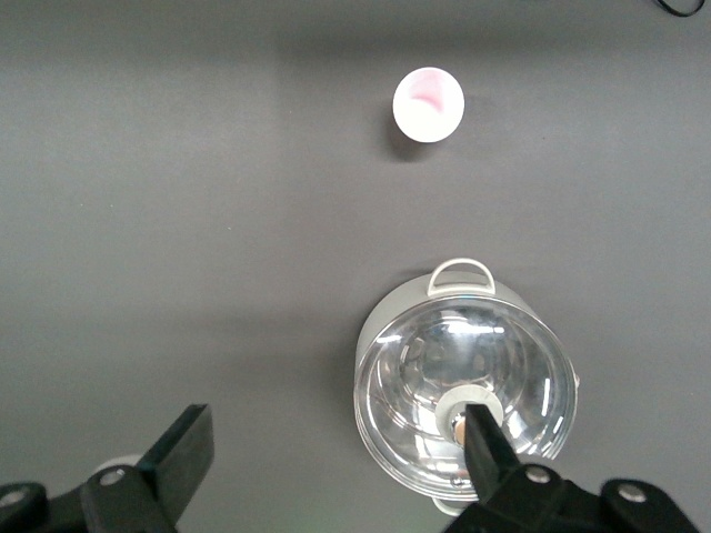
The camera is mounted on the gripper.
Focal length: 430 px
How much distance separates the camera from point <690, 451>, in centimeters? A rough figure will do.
60 centimeters
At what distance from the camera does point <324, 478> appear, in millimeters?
639 millimeters
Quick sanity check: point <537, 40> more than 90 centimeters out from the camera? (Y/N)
N
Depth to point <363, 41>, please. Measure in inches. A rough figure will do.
21 inches
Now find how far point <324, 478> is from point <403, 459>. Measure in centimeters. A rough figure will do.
21 centimeters
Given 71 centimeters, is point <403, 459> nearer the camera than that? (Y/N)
Y
